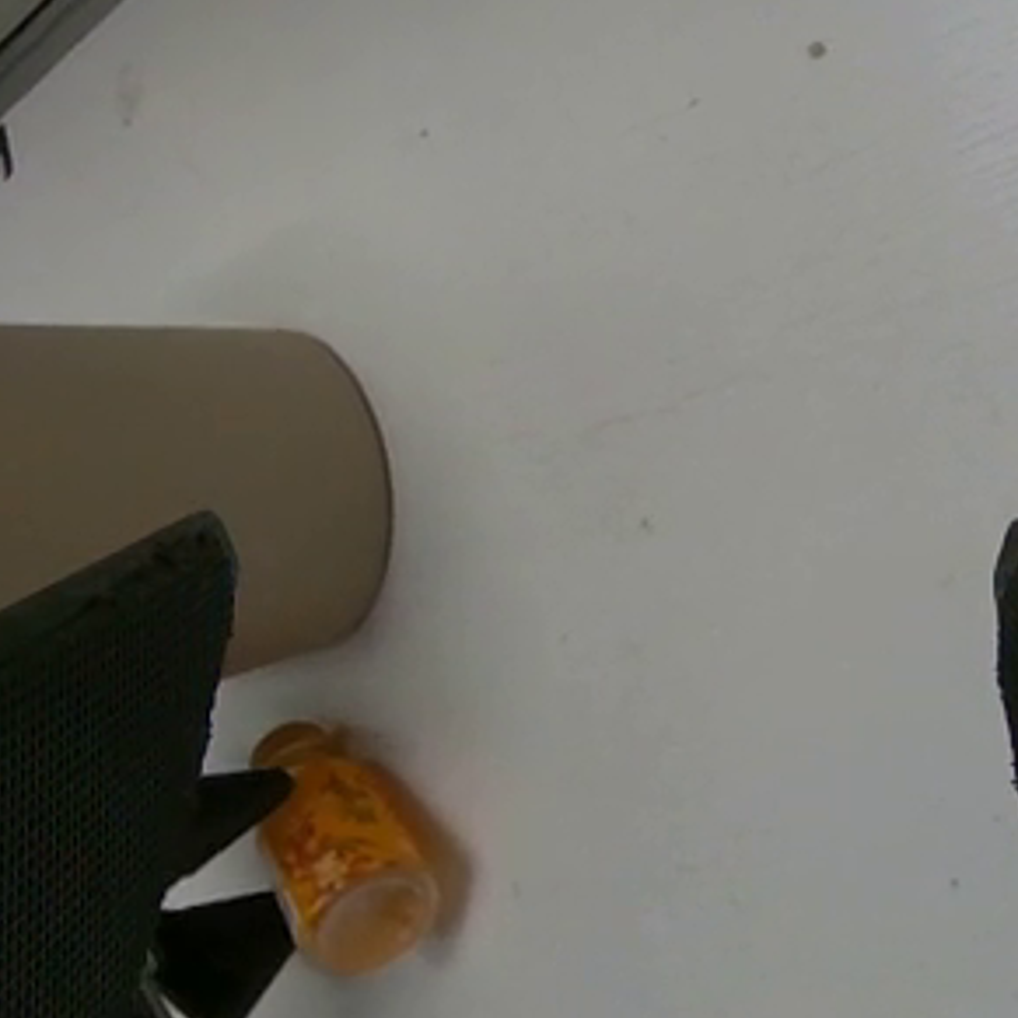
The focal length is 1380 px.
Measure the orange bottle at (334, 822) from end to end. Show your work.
Physical span: about 11.8 cm
Edges: (298, 724), (386, 964)
Span in the image = sqrt((386 - 298)^2 + (964 - 724)^2) = 256 px
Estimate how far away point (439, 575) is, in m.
0.61
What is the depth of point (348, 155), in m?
0.63
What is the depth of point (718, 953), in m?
0.52
